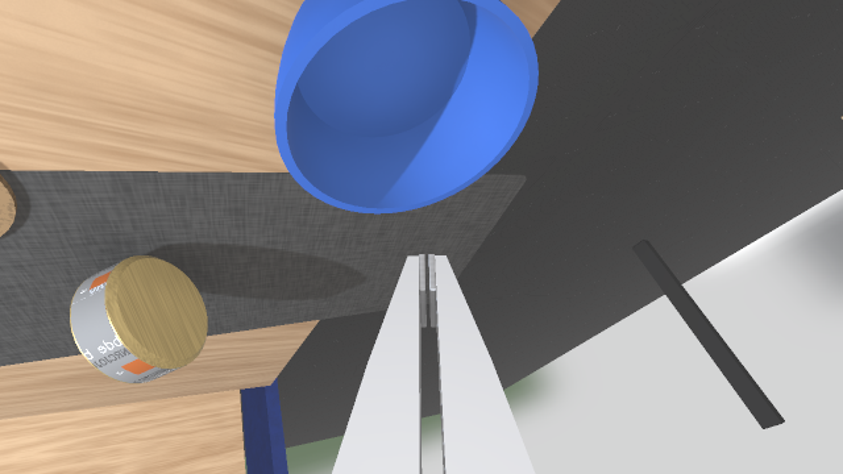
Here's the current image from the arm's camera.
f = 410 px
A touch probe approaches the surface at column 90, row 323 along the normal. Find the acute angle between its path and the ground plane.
23 deg.
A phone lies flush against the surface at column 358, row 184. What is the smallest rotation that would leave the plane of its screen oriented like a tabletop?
80 deg.
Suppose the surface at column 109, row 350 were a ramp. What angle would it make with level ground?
39 deg.
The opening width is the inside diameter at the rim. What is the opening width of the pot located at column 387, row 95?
12.2cm.
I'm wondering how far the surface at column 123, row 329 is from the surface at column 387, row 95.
21.6cm.
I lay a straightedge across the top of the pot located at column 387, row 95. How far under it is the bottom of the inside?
5.3cm.
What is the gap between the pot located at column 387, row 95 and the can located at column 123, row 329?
14.7cm.
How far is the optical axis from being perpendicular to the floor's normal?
32 deg.
